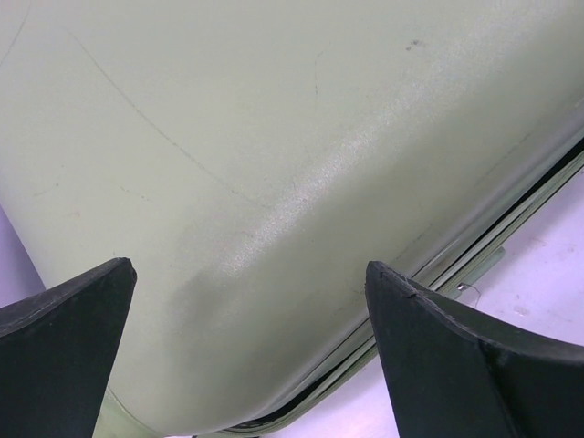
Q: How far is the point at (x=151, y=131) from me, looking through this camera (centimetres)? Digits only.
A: 21.8
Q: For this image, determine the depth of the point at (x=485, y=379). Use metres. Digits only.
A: 0.071
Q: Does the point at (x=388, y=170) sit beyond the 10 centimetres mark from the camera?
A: yes
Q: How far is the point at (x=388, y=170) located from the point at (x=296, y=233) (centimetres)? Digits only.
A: 5.0
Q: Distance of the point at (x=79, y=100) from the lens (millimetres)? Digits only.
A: 242
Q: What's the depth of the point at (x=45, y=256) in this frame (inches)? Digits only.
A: 8.8
